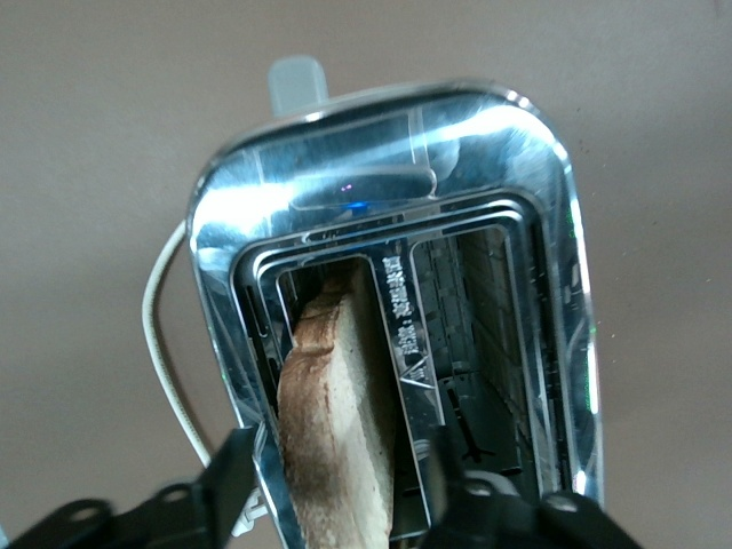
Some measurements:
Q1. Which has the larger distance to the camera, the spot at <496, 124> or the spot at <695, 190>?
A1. the spot at <695, 190>

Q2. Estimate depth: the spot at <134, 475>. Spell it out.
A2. thirty-nine centimetres

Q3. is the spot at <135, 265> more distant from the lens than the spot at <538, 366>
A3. yes

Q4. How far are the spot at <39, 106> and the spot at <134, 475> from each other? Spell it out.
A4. thirty-one centimetres

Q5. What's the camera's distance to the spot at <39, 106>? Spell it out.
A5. thirty-two centimetres

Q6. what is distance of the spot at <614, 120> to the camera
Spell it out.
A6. thirty-three centimetres

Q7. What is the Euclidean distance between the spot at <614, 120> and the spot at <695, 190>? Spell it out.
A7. nine centimetres

